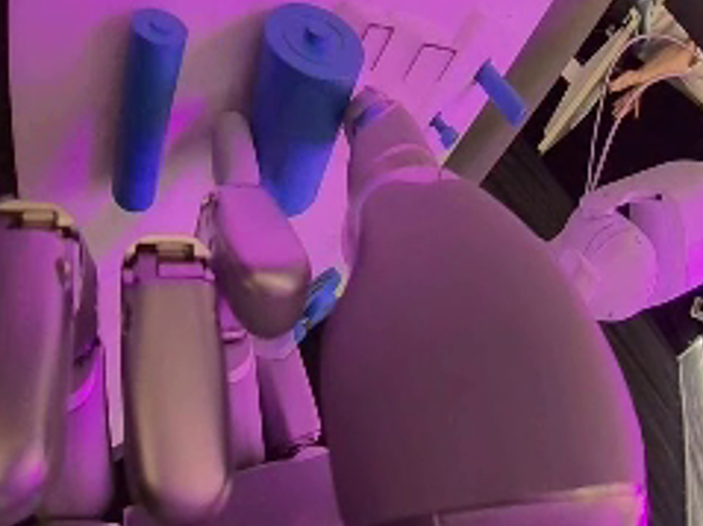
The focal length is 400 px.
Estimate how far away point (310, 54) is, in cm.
11.4
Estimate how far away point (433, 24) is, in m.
0.190
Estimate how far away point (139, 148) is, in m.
0.099
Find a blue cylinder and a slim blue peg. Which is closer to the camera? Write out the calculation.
Blue cylinder: at (310, 92), depth ≈ 11.6 cm
Slim blue peg: at (151, 104), depth ≈ 9.1 cm
Depths: 9.1 < 11.6
Closer: slim blue peg
